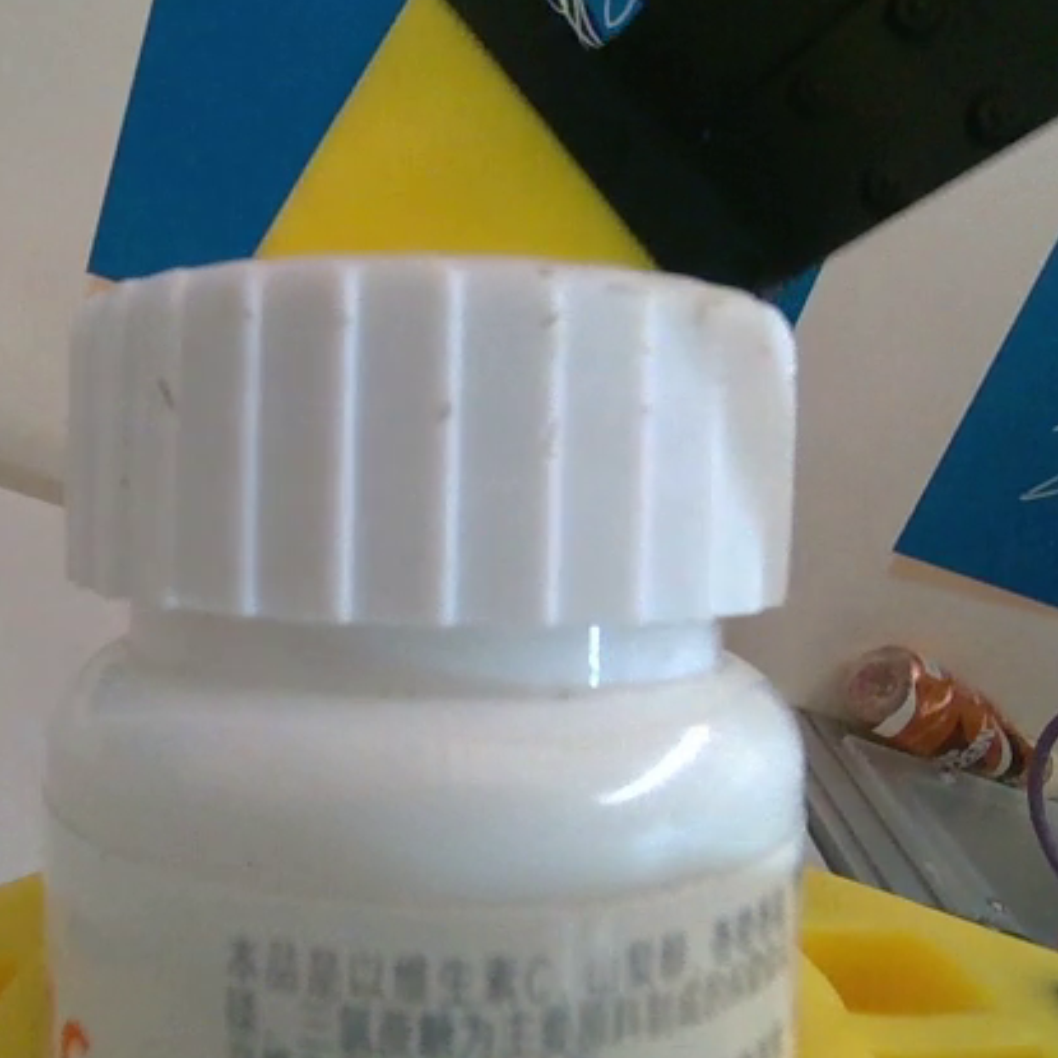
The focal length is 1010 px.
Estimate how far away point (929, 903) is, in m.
0.503
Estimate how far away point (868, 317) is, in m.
0.609
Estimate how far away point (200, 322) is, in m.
0.058
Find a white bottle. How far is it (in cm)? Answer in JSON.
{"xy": [427, 806], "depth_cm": 5.3}
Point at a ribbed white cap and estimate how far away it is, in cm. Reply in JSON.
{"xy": [393, 439], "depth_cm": 5.5}
